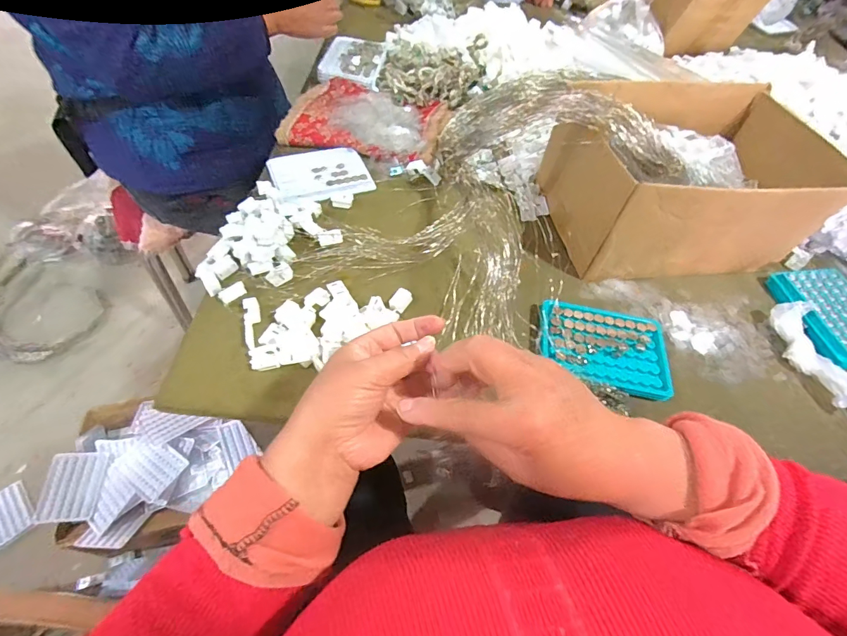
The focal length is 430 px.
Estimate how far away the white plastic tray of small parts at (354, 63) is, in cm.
74.6
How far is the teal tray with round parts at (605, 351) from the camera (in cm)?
45.3
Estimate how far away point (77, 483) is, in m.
0.85
